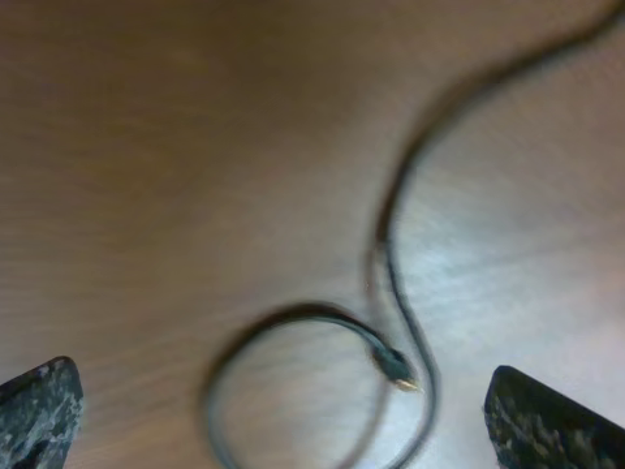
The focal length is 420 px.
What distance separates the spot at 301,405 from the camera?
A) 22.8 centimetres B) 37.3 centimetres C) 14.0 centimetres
A) 22.8 centimetres
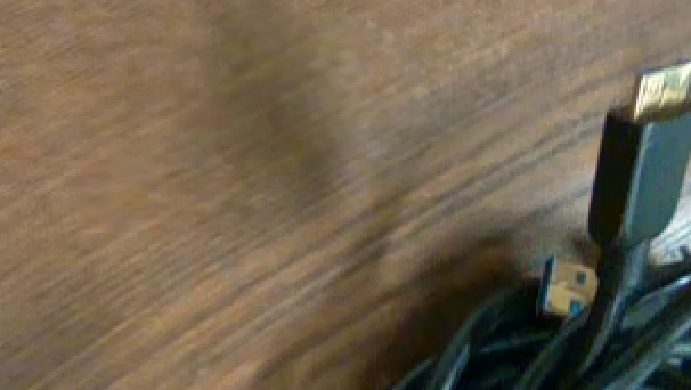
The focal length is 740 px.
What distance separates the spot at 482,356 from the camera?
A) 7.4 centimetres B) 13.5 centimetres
B) 13.5 centimetres
